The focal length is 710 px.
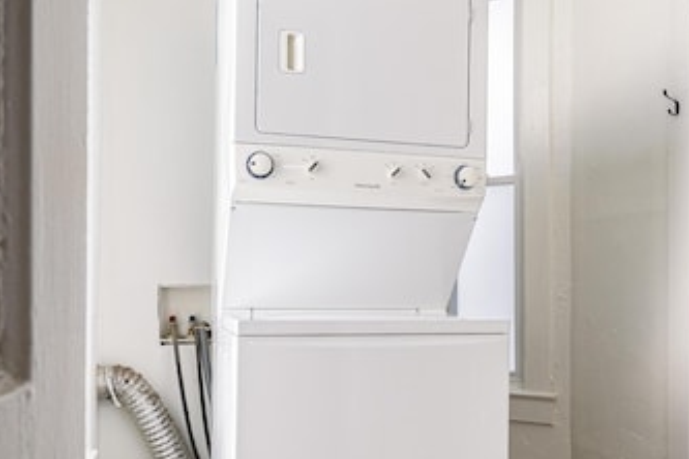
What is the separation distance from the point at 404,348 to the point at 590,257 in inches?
63.6

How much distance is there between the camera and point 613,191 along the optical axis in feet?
9.23

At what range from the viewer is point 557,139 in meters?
3.19

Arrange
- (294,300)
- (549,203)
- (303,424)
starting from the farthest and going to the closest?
1. (549,203)
2. (294,300)
3. (303,424)

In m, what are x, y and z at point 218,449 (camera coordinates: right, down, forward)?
(-0.34, 0.60, 1.87)

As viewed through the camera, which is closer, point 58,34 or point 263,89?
point 58,34

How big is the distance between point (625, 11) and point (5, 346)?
2.84 meters

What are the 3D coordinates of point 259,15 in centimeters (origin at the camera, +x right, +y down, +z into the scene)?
(-20, -50, 177)

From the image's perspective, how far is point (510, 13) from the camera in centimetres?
340

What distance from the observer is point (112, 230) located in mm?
2392

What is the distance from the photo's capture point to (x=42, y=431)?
429 mm

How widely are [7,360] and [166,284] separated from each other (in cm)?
206

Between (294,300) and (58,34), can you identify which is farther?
(294,300)

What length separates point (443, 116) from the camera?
6.07ft

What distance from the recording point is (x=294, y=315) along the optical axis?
1931 mm

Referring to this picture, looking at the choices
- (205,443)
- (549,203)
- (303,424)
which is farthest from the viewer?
(549,203)

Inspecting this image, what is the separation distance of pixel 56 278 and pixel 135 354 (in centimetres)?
199

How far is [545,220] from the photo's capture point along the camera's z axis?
320cm

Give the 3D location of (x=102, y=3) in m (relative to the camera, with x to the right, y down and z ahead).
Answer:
(-0.77, -0.72, 2.43)

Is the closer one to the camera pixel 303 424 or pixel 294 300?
pixel 303 424

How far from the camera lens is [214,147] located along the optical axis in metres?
2.49

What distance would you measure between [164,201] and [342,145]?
0.91 meters

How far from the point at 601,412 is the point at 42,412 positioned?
2.75 meters
